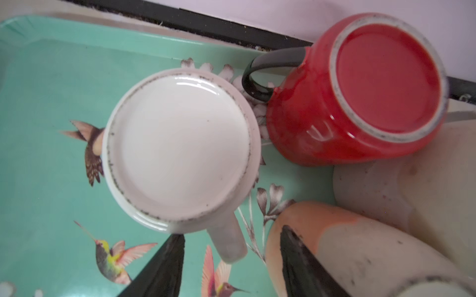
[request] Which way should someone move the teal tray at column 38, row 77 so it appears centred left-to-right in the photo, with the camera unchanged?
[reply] right
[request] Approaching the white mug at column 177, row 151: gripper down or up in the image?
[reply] up
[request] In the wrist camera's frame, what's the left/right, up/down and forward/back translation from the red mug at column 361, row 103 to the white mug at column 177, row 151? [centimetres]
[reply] left 9.5, down 2.4, back 0.7
